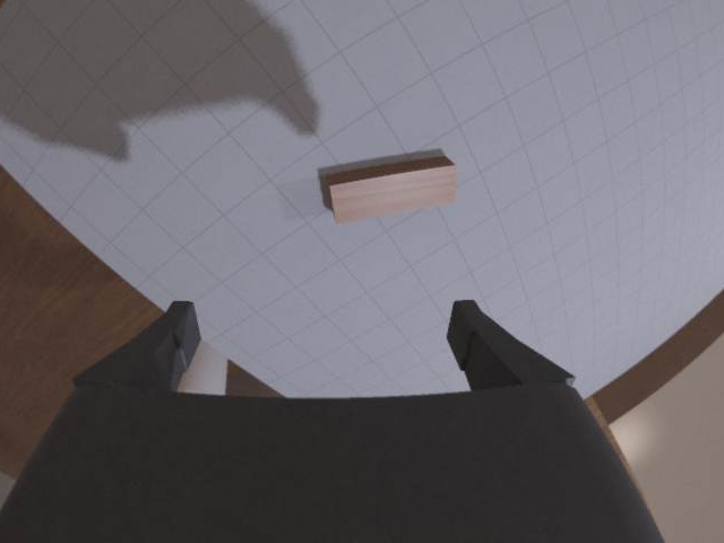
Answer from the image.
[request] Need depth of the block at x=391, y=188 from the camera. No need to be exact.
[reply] Measured from the camera, the block at x=391, y=188 is 23 cm away.
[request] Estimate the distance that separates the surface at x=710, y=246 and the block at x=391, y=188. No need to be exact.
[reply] The surface at x=710, y=246 and the block at x=391, y=188 are 56 cm apart.
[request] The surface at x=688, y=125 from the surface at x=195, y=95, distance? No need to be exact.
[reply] The direct distance between the surface at x=688, y=125 and the surface at x=195, y=95 works out to 45 cm.
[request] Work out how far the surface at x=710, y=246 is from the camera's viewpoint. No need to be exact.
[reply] The photo places the surface at x=710, y=246 at a depth of 40 cm.
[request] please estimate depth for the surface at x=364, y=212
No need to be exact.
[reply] From the look of it, the surface at x=364, y=212 is 24 cm from the camera.
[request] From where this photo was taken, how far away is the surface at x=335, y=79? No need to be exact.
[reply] The surface at x=335, y=79 sits 20 cm from the camera.
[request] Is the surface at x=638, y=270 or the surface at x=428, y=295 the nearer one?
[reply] From the camera's viewpoint, the closer of the surface at x=638, y=270 and the surface at x=428, y=295 is the surface at x=428, y=295.
